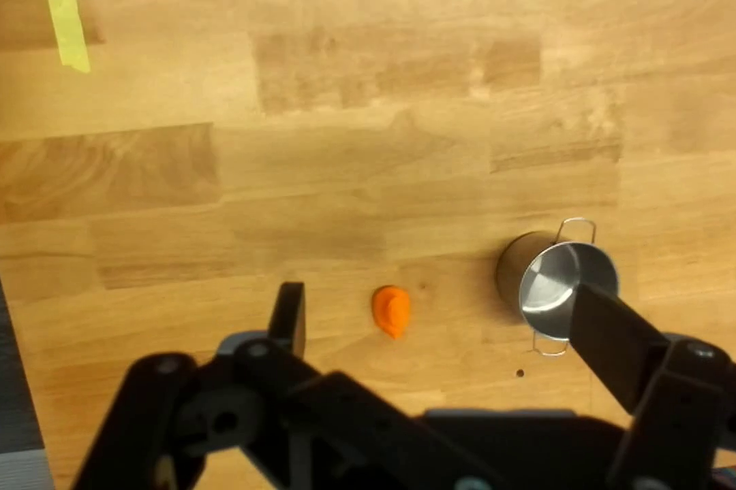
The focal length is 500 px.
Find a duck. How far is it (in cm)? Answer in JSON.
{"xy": [392, 310], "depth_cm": 50.4}
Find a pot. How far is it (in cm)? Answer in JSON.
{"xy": [553, 285], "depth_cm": 52.2}
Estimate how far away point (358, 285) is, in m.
0.51
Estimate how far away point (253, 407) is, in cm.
11.3
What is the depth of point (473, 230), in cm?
50.8
